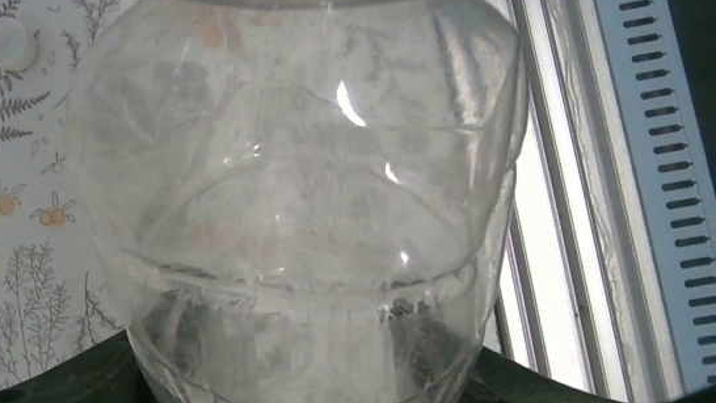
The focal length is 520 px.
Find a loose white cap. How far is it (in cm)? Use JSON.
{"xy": [12, 43], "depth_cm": 33.6}
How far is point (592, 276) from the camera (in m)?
0.294
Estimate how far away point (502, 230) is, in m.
0.302
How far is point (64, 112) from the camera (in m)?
0.333
